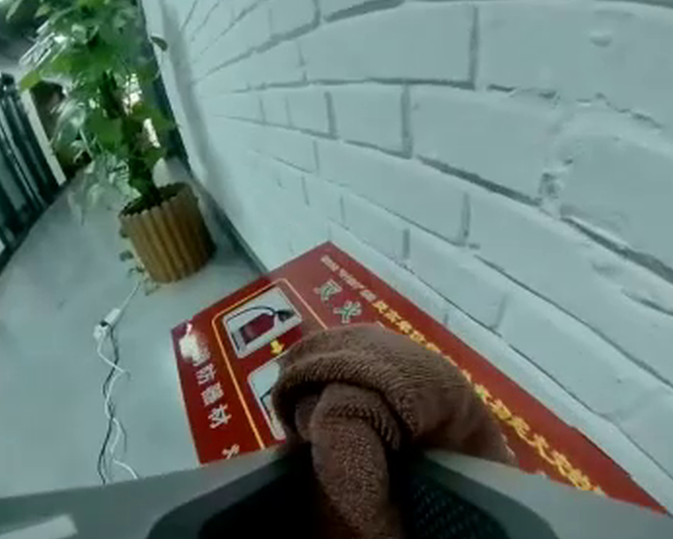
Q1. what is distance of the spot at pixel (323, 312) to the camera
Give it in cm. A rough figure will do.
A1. 23cm

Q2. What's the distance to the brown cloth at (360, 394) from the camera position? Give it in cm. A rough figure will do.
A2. 9cm

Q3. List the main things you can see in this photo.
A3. Brown cloth, red box, potted plant, white cable, brick wall, gripper

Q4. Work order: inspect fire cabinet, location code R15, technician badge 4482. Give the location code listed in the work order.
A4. R15

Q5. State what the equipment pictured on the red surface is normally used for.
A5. Putting out fires

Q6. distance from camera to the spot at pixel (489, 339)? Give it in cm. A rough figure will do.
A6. 23cm

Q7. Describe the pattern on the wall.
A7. The wall has a pattern of white-painted bricks with recessed joints between them.

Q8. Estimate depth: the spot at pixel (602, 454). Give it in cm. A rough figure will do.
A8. 10cm

